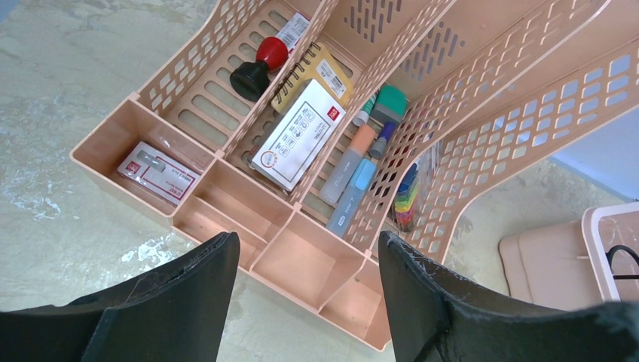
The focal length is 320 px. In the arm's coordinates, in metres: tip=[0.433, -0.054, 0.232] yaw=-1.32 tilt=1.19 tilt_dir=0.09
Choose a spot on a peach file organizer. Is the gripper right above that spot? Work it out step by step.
Peach file organizer: at (482, 98)
Spot straight below the gripper: (236, 270)
Error right in the picture ≈ 0.172 m
Error up in the picture ≈ 0.138 m
Picture right, in the arm's axes = (cos(yaw), sin(yaw)) = (cos(-1.32), sin(-1.32)) = (0.248, -0.969)
Picture up, in the arm's axes = (-sin(yaw), cos(yaw)) = (0.969, 0.248)
Move = error right × picture right + error up × picture up = 0.172 × (0.248, -0.969) + 0.138 × (0.969, 0.248) = (0.176, -0.132) m
New position = tip + move = (0.433, -0.054) + (0.176, -0.132) = (0.609, -0.186) m
Distance to move = √(0.176² + (-0.132)²) = 0.220 m
Lined up (within 0.02 m)? 0.220 ≥ 0.02, so no
